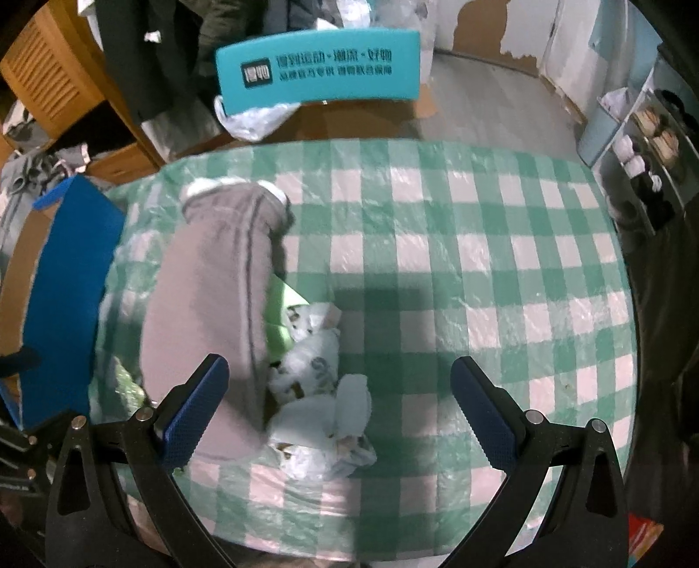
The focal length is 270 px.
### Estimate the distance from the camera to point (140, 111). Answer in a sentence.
The depth is 373 millimetres.

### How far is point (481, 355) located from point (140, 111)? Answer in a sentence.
I'd say 718 millimetres.

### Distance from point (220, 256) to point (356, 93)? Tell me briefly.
approx 372 millimetres

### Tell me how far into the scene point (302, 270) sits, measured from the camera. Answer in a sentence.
It's roughly 236 millimetres from the lens.

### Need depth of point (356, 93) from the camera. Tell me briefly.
About 369 millimetres from the camera.

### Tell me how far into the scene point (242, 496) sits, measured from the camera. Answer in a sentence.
It's 160 millimetres away.

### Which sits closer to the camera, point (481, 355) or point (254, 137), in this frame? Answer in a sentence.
Pretty sure it's point (481, 355).

